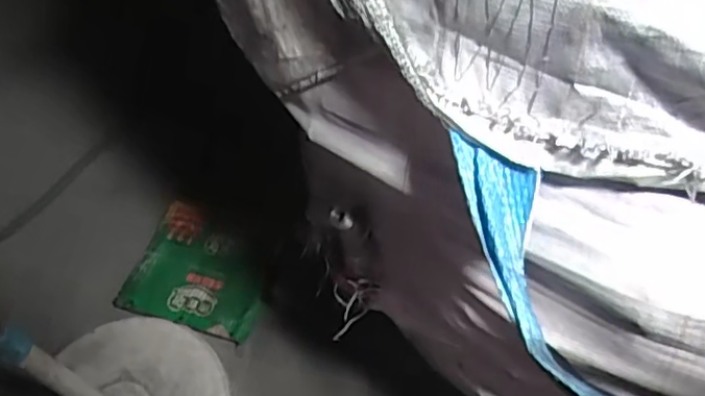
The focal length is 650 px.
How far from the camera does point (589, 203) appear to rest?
510 mm

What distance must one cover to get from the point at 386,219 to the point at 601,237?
22.7cm

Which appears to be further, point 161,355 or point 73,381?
point 161,355

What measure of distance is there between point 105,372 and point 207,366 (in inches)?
7.37

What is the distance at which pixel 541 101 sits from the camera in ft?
1.587

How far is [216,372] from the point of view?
1.194 m

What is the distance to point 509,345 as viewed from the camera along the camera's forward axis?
636 mm

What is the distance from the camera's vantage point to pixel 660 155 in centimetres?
45.7

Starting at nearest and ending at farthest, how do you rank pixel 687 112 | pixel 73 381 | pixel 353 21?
pixel 687 112, pixel 353 21, pixel 73 381

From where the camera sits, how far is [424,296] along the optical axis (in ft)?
2.297

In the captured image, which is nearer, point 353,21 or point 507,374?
point 353,21

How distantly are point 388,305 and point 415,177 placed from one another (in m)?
0.264

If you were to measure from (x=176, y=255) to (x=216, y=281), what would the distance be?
0.360 feet

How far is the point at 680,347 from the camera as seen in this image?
0.515 m

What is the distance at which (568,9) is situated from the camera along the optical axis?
1.378 feet

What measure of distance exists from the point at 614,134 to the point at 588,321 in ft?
0.559

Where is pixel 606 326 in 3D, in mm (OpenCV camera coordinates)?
(210, 107, 539)

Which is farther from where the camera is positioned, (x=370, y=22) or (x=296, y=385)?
(x=296, y=385)

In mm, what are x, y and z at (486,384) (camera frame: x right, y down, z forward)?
(157, 218, 762)

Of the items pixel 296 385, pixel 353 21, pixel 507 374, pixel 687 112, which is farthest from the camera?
pixel 296 385

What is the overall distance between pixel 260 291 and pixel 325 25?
0.853 metres

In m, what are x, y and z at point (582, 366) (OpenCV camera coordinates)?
(0.204, 0.149, 0.578)

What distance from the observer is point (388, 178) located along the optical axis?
23.48 inches
